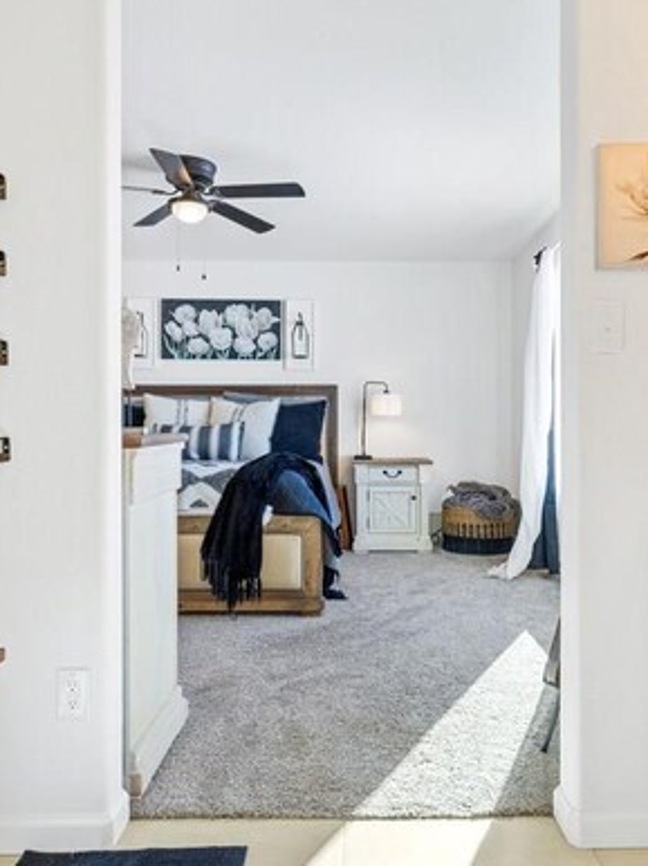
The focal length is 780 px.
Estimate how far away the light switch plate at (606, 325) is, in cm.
194.9
